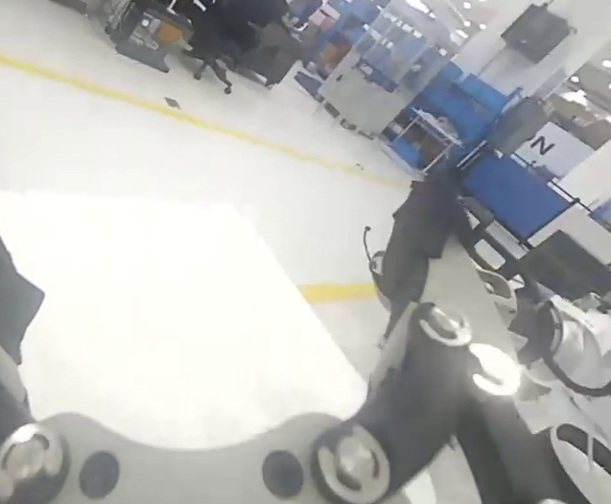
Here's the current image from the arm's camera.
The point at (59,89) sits 193cm from the camera.
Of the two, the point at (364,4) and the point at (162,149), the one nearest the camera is the point at (162,149).
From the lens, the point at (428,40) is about 601cm away.
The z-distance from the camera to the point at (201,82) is 347cm.
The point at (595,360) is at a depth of 43cm.
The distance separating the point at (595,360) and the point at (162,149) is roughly 223cm.
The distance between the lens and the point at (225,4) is 359cm.
